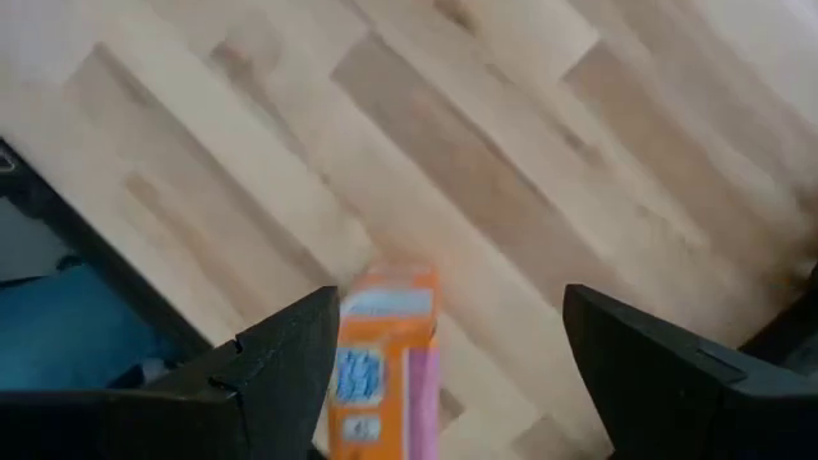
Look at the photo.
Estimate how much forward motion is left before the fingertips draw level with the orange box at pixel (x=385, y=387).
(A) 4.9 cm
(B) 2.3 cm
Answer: B
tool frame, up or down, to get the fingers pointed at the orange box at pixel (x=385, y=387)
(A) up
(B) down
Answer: B
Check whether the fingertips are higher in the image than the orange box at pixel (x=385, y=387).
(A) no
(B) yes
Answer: B
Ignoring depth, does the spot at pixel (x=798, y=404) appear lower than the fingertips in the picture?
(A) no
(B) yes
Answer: B
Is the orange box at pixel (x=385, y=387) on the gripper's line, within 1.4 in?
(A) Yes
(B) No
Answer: B
